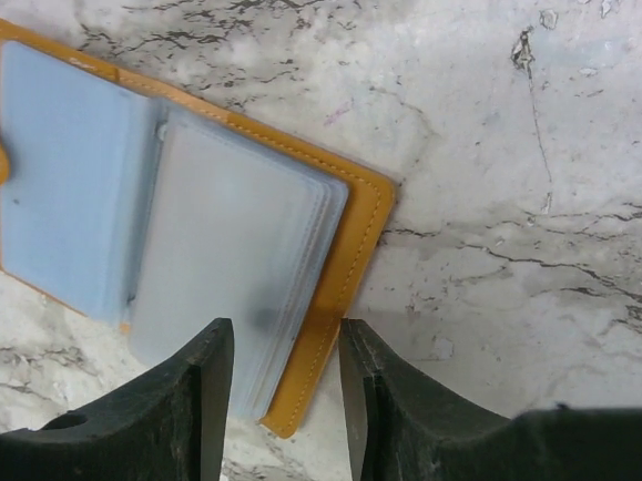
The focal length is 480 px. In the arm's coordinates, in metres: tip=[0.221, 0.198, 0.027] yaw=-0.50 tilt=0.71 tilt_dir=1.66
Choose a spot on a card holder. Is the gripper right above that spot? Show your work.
Card holder: pixel (176, 218)
Where the gripper would land: (297, 320)
Error right in the image ~ -0.044 m
Error up in the image ~ 0.030 m
Image right, in the arm's axes = (cos(yaw), sin(yaw)) = (cos(-0.50), sin(-0.50)) = (0.878, -0.479)
Image up, in the arm's axes = (-sin(yaw), cos(yaw)) = (0.479, 0.878)
Move = error right * image right + error up * image up = -0.044 * (0.878, -0.479) + 0.030 * (0.479, 0.878) = (-0.024, 0.047) m
New position = tip + move = (0.221, 0.198) + (-0.024, 0.047) = (0.197, 0.245) m
Distance to move = sqrt((-0.024)**2 + 0.047**2) = 0.053 m
Lined up (within 0.02 m)? 0.053 >= 0.02, so no
